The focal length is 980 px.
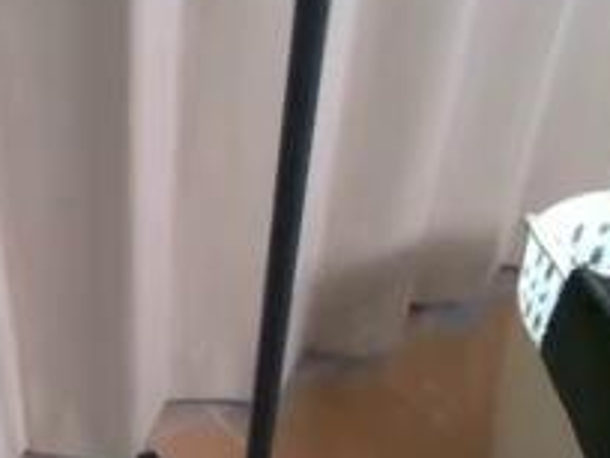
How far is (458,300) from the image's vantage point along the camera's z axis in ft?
4.70

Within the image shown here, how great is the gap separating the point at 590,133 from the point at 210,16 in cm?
65.4

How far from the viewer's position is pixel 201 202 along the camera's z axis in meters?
1.04

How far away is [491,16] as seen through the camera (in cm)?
113.8

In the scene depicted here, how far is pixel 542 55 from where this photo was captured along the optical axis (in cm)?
122.1

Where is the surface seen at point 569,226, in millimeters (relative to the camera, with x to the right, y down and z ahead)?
(268, 0, 1101)

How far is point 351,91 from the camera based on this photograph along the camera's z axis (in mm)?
1079

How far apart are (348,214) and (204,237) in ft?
0.63

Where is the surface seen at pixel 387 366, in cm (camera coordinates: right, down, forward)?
(10.3, 18.3, 133.0)

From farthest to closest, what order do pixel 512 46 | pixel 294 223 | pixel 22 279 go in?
1. pixel 512 46
2. pixel 22 279
3. pixel 294 223

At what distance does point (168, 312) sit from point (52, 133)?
315 mm

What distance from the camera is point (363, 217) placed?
1177mm

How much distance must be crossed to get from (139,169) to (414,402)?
0.57 m

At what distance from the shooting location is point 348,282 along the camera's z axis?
123.0 cm

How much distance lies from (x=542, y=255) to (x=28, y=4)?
55.1 centimetres

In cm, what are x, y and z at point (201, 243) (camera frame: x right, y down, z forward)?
(-11.5, 1.5, 106.9)

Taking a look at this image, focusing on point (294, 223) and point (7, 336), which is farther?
point (7, 336)

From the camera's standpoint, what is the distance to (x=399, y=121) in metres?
1.11

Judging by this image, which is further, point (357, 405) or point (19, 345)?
point (357, 405)

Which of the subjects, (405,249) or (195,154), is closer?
(195,154)

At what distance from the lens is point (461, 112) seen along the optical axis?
121.1 centimetres

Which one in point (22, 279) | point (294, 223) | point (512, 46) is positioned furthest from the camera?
point (512, 46)

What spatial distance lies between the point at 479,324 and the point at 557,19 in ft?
1.42
